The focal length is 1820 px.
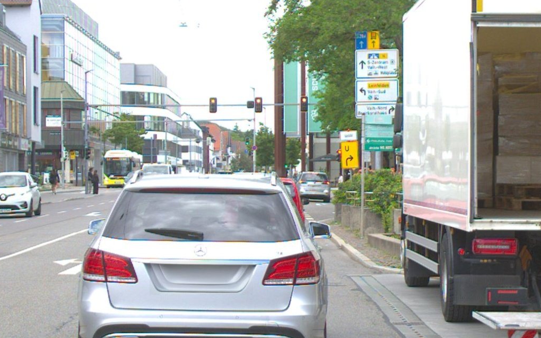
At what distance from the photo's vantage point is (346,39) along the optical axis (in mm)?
68608

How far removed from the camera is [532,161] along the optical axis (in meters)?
20.6

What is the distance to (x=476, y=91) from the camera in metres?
16.6

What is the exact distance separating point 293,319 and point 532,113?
351 inches

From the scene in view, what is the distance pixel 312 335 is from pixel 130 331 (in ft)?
4.01

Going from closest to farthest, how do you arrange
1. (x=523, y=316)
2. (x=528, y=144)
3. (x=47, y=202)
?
(x=523, y=316) < (x=528, y=144) < (x=47, y=202)

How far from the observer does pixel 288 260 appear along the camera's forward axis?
12286mm

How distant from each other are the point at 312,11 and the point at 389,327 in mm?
51040

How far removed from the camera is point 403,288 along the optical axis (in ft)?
78.5

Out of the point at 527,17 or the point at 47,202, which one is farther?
the point at 47,202

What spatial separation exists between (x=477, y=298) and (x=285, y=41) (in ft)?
156

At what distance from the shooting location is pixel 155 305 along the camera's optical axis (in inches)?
482

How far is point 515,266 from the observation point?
15.9m

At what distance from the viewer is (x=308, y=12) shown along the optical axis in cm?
6458

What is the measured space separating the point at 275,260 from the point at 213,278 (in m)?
0.44

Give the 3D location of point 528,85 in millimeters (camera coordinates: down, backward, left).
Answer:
(-977, -21249, -3007)

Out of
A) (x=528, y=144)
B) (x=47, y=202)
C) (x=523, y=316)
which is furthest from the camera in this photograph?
(x=47, y=202)

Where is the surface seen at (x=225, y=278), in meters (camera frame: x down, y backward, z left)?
(0.74, -12.30, 0.30)

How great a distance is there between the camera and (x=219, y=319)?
12.2m

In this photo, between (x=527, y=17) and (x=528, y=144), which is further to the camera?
(x=528, y=144)

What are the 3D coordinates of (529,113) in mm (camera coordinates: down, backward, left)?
(-621, -20574, -2932)

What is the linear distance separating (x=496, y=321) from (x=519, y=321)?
1.56 feet
